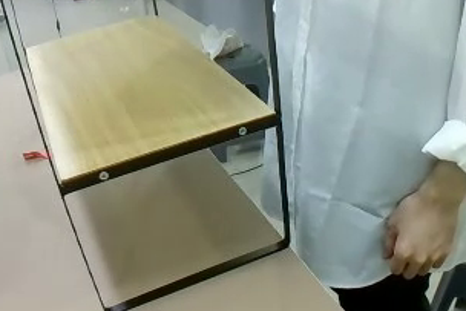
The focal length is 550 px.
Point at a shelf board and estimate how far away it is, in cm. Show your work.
Pixel: (131, 97)
Edges: (43, 122), (216, 66)
Size in pixels = √((216 − 43)² + (122 − 66)²) = 182 px
Real size ≈ 19.6 cm
Distance = focal length × real size ÷ size in pixels = 550 × 19.6 ÷ 182 = 59.2 cm
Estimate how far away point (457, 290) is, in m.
1.18
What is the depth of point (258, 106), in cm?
50.7
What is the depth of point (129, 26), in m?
0.75
